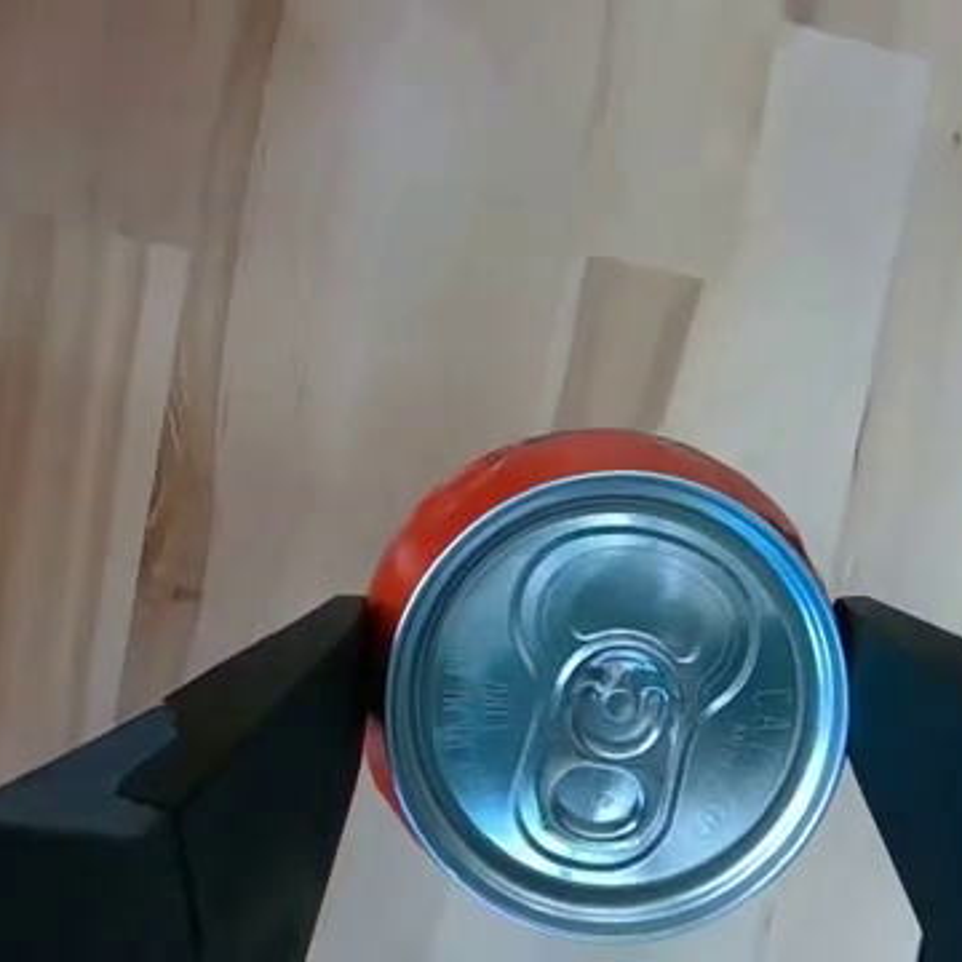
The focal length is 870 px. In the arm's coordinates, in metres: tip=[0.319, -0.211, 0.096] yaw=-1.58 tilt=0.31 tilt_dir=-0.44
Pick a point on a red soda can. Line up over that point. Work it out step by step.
Red soda can: at (610, 701)
Spot straight below the gripper: (615, 639)
Offset right in the image ≈ -0.003 m
Offset up in the image ≈ -0.004 m
Image right, in the arm's axes = (cos(yaw), sin(yaw)) = (cos(-1.58), sin(-1.58)) = (-0.009, -1.000)
Image up, in the arm's axes = (-sin(yaw), cos(yaw)) = (1.000, -0.009)
Move = offset right · image right + offset up · image up = -0.003 · (-0.009, -1.000) + (-0.004) · (1.000, -0.009) = (-0.004, 0.003) m
Target = tip + move = (0.319, -0.211) + (-0.004, 0.003) = (0.315, -0.208) m
Length of the move = √((-0.004)² + 0.003²) = 0.005 m
Lined up before the move (within 0.02 m)? 0.005 < 0.02, so yes
